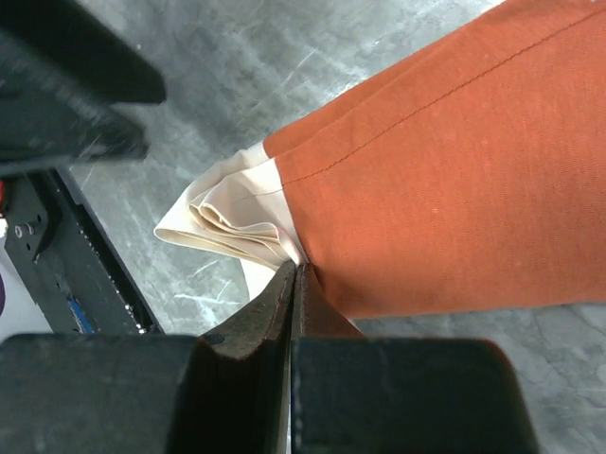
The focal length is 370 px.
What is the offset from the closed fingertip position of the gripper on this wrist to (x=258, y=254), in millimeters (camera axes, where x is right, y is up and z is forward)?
(-16, 6, 3)

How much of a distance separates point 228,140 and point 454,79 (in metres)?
0.104

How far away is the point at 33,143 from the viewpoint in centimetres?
11.3

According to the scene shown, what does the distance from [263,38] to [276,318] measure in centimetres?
11.8

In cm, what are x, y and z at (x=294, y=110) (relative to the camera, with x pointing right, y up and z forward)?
(-0.7, 4.7, 15.1)

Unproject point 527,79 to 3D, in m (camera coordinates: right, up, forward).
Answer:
(0.058, 0.039, 0.098)

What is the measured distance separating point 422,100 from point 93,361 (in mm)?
110

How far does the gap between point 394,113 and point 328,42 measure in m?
0.042

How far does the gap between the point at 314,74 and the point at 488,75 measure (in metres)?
0.064

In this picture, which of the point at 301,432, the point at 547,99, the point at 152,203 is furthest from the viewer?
the point at 152,203

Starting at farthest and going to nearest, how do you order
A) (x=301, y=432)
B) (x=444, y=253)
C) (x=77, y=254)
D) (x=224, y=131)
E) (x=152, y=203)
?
(x=77, y=254)
(x=152, y=203)
(x=224, y=131)
(x=444, y=253)
(x=301, y=432)

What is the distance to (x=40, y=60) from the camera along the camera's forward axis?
0.101 m

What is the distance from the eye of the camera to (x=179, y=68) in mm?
181

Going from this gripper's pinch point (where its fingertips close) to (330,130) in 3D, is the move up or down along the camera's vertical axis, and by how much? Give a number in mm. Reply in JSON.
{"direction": "up", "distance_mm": 52}

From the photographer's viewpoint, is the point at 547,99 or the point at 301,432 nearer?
the point at 301,432

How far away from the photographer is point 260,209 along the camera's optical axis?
0.498 ft

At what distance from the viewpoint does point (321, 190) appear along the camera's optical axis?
13.9 cm

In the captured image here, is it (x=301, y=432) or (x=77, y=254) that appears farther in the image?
(x=77, y=254)

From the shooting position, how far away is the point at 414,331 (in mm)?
143

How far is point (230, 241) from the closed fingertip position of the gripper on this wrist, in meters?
0.030

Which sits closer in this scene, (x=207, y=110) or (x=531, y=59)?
(x=531, y=59)

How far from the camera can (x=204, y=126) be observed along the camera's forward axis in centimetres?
18.0

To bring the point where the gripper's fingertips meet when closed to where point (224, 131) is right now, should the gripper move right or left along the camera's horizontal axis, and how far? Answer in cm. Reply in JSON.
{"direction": "left", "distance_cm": 3.5}

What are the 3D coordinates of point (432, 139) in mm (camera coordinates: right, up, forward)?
(37, 26, 114)

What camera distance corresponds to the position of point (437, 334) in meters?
0.139

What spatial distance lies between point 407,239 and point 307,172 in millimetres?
45

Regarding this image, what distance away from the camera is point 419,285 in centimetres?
12.5
